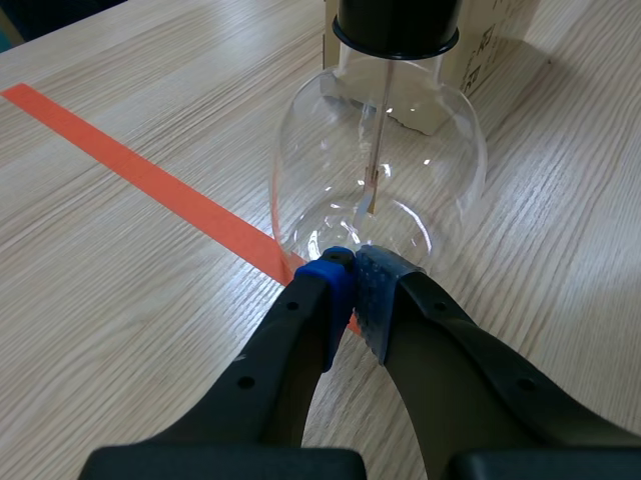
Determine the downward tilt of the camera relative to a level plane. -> 53 degrees.
